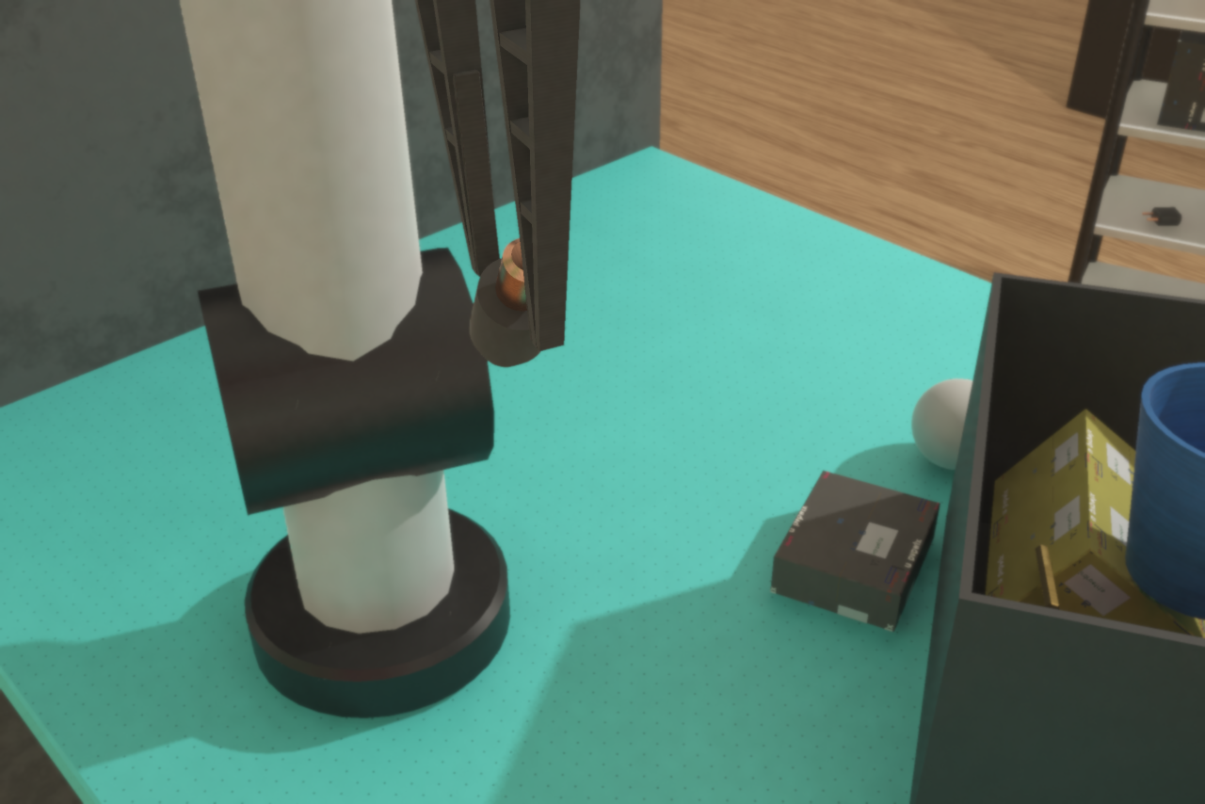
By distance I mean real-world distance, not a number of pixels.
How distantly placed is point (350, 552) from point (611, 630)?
0.16m

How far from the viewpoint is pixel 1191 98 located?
1.70m

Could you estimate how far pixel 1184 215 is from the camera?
1.86 metres

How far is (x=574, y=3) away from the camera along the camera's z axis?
179 millimetres

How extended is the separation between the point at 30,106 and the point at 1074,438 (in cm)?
66.3

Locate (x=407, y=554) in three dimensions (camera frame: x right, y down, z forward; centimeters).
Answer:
(-9.7, 7.6, 61.7)

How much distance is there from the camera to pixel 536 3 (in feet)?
0.58

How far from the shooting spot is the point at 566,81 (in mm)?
188

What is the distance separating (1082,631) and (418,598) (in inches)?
12.88

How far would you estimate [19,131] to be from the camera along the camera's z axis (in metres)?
0.80

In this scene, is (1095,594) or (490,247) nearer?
(490,247)

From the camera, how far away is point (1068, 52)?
3.39 metres

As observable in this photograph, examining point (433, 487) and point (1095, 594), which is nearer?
point (1095, 594)

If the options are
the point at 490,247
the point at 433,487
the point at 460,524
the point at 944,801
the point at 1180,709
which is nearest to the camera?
the point at 490,247

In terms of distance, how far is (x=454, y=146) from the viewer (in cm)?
24.5

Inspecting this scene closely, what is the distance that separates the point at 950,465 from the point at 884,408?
8.8 cm

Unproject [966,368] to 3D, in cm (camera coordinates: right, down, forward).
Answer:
(26.3, -2.4, 89.5)

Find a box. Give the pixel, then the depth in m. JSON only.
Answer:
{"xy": [856, 550], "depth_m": 0.693}
